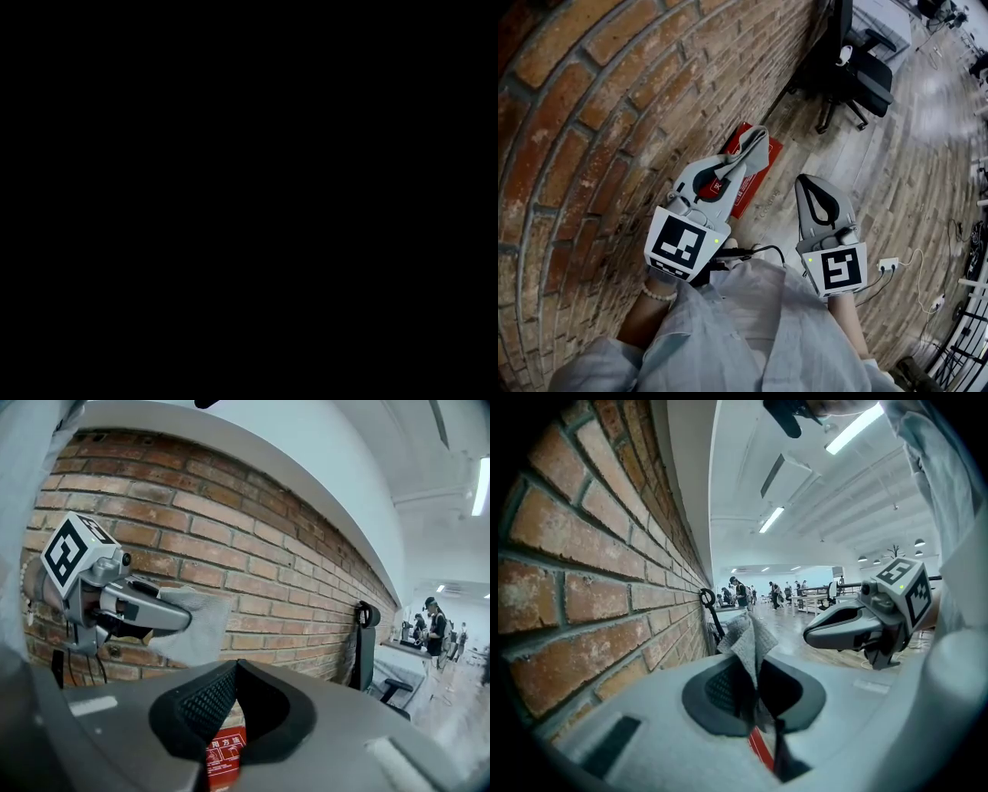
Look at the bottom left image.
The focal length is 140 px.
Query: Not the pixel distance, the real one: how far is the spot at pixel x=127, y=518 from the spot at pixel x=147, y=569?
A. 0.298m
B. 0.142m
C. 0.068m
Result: B
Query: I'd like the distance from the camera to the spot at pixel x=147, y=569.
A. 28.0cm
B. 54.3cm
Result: A
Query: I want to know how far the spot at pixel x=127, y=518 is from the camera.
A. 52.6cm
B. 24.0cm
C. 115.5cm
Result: B
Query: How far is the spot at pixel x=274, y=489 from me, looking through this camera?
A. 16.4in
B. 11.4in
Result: A
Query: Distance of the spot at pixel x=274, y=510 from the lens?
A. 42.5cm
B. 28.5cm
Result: A
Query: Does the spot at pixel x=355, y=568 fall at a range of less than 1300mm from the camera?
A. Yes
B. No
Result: A
